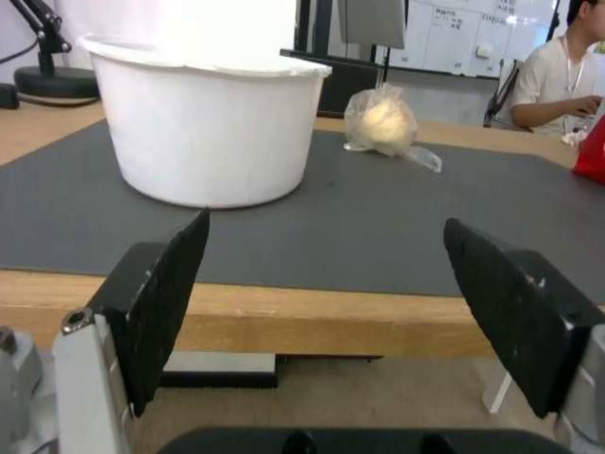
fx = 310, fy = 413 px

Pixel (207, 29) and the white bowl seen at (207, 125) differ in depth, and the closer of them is the white bowl seen at (207, 125).
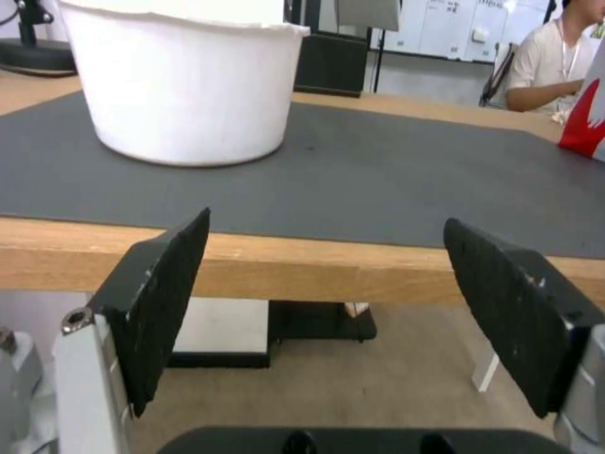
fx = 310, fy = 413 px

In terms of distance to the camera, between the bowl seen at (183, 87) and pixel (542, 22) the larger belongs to pixel (542, 22).
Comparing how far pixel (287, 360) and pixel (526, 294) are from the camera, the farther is pixel (287, 360).
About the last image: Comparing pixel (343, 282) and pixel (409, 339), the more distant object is pixel (409, 339).
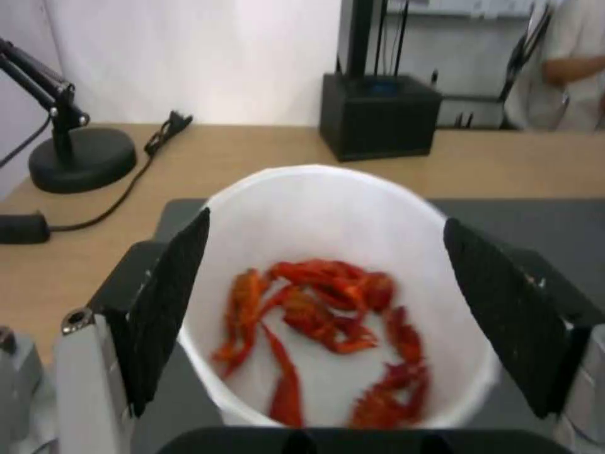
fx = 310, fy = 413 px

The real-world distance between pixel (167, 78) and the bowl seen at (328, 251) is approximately 19.1 inches.
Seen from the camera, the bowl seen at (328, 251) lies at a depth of 13.3 inches.
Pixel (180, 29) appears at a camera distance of 23.3 inches.
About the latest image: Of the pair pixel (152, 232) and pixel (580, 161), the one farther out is pixel (580, 161).
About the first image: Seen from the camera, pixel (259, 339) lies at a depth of 8.0 inches.
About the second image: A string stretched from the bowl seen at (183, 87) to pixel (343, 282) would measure 6.5 inches.
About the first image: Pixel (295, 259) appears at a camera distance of 9.3 inches.
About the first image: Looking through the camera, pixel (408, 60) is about 108.3 inches away.
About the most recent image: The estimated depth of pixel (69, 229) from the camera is 15.4 inches.
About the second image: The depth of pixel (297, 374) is 43.0 inches.
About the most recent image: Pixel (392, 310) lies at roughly 11.9 inches from the camera.
